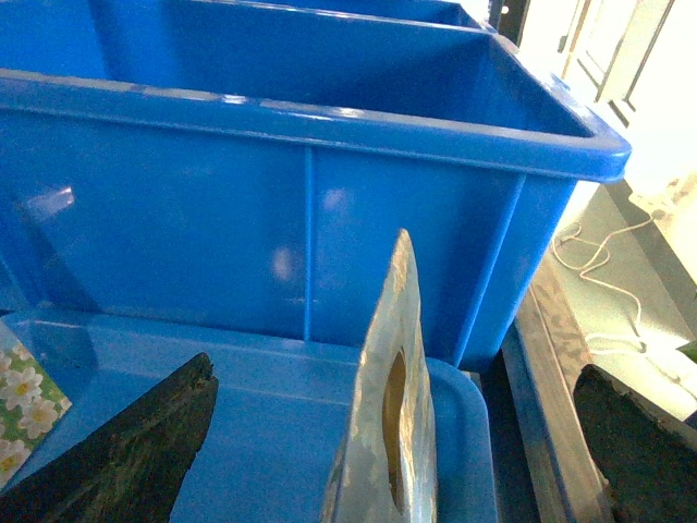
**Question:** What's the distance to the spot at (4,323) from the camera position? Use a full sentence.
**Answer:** From where the picture was taken, the spot at (4,323) is about 10.7 inches away.

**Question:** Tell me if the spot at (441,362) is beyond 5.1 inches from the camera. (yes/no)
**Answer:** yes

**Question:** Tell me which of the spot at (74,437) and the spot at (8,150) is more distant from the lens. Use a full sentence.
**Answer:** Between the spot at (74,437) and the spot at (8,150), the one lying at greater depth is the spot at (74,437).

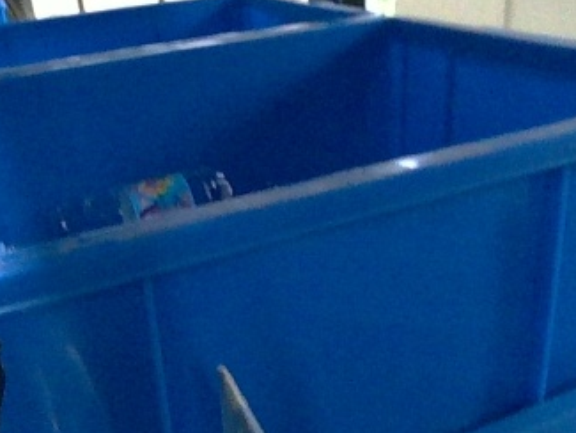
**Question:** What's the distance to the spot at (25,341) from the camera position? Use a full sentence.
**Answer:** From where the picture was taken, the spot at (25,341) is about 9.4 inches away.

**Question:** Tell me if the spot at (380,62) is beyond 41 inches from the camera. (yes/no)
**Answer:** no

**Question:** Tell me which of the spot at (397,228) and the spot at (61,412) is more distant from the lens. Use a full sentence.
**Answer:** Between the spot at (397,228) and the spot at (61,412), the one lying at greater depth is the spot at (397,228).

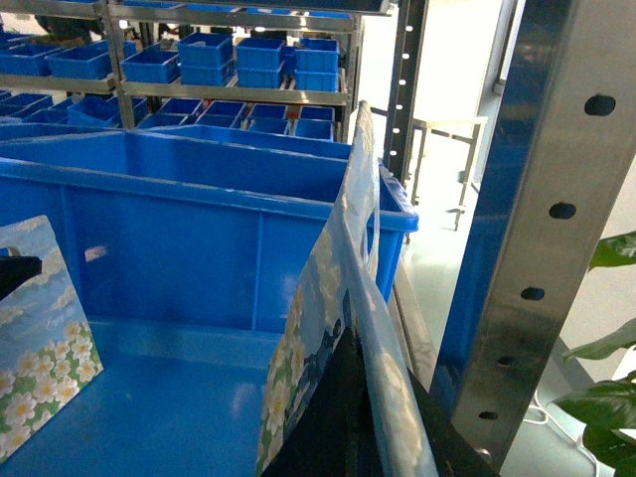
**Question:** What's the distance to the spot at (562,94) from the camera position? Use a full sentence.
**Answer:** From where the picture was taken, the spot at (562,94) is about 6.7 inches away.

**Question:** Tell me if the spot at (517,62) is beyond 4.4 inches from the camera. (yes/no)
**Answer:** yes

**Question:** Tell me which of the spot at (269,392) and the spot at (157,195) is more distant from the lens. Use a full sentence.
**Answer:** Between the spot at (269,392) and the spot at (157,195), the one lying at greater depth is the spot at (157,195).

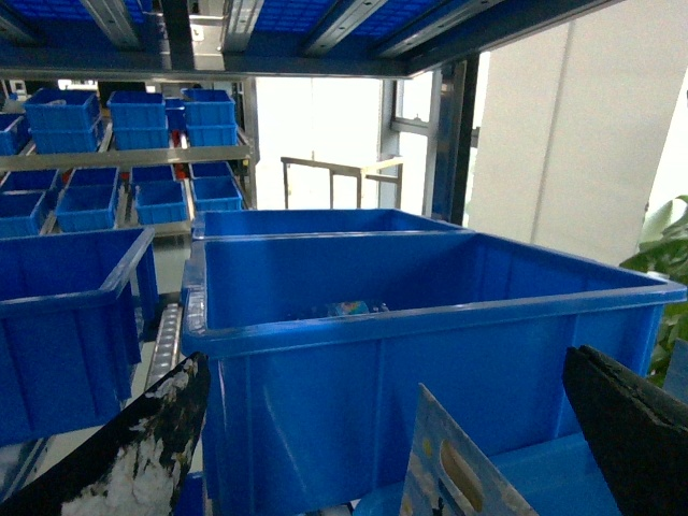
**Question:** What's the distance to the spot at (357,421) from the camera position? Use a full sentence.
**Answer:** From where the picture was taken, the spot at (357,421) is about 13.3 inches away.

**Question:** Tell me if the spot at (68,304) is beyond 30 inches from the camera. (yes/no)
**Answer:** no

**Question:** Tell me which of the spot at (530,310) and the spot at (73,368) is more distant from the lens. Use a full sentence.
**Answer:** Between the spot at (530,310) and the spot at (73,368), the one lying at greater depth is the spot at (73,368).

